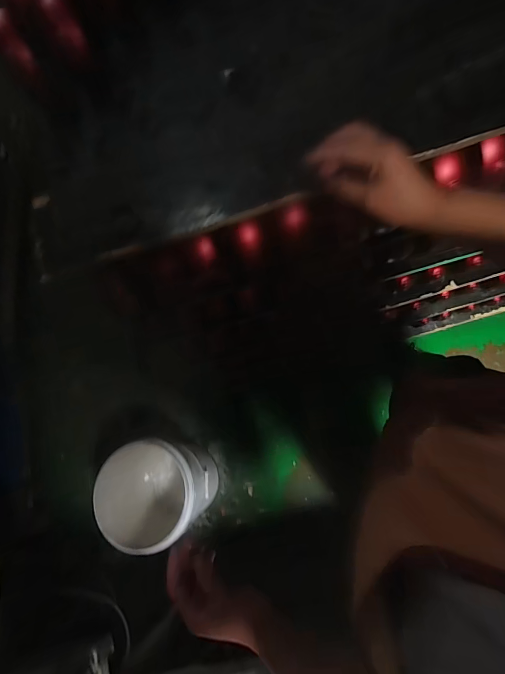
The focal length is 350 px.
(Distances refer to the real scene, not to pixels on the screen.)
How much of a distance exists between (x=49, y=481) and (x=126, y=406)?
0.39 m

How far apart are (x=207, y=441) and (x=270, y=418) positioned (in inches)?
10.77

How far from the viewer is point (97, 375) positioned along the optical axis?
4.992 ft

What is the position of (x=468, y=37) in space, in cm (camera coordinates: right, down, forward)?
(29.3, -40.7, 47.4)

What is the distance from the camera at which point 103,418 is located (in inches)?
61.10

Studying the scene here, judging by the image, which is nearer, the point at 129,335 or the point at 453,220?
the point at 453,220

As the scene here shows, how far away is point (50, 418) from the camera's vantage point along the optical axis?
1393 mm

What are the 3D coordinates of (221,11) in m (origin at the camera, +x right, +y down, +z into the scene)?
(-0.052, -0.542, 0.581)

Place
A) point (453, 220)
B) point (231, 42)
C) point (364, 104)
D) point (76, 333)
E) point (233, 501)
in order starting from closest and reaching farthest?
point (453, 220)
point (364, 104)
point (231, 42)
point (233, 501)
point (76, 333)

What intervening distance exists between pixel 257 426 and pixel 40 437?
2.763 feet

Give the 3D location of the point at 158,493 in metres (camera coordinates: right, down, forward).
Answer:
(-0.357, 0.590, 1.319)

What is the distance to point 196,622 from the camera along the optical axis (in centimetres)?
37.3

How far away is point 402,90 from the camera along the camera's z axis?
0.47 m

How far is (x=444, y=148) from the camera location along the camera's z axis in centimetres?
45.0

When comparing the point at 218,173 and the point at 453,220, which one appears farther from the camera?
the point at 218,173

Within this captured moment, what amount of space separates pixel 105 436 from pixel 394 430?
47.44 inches

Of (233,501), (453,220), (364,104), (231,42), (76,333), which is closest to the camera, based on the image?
(453,220)

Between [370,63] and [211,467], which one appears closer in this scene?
[370,63]

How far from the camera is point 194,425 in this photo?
4.511 ft

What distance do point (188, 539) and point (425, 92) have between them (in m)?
1.38

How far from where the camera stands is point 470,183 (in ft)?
1.72

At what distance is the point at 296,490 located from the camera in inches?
49.58

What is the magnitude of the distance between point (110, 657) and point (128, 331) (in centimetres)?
108.7
